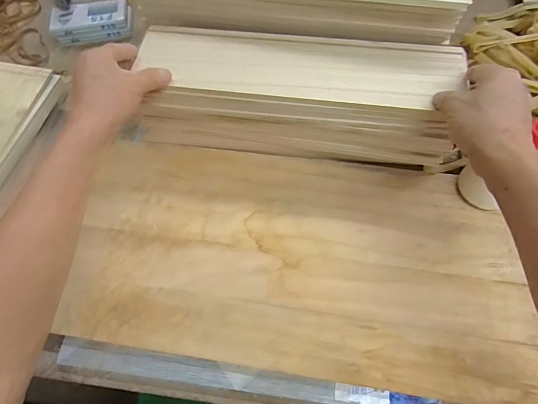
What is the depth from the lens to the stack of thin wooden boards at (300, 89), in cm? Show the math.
Opposite edges: (134, 63), (463, 87)
True size across the line of sight ≈ 41.1 cm
Size in the image = √((463 − 134)² + (87 − 63)²) = 330 px
Focal length ≈ 340 px
Distance = focal length × true size / size in the image = 340 × 41.1 / 330 = 42.3 cm
